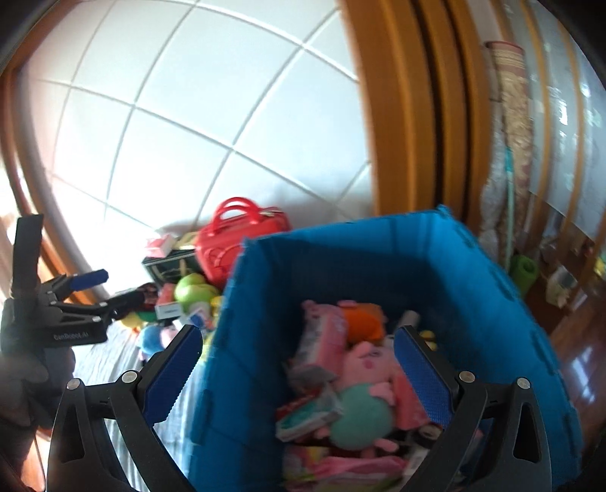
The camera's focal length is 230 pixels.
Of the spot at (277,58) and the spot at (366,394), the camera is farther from the spot at (277,58).
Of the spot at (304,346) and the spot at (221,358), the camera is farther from the spot at (304,346).
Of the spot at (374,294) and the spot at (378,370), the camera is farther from the spot at (374,294).
